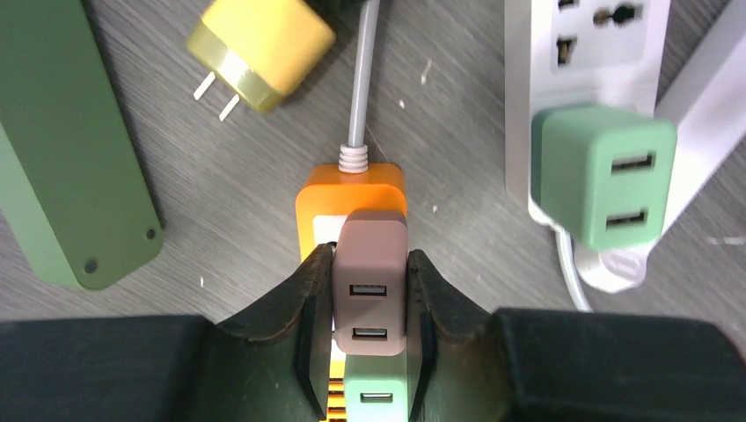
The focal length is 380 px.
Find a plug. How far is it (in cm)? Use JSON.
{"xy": [604, 147], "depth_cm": 10.8}
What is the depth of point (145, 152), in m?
0.189
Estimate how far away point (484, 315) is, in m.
0.083
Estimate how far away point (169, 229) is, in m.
0.206
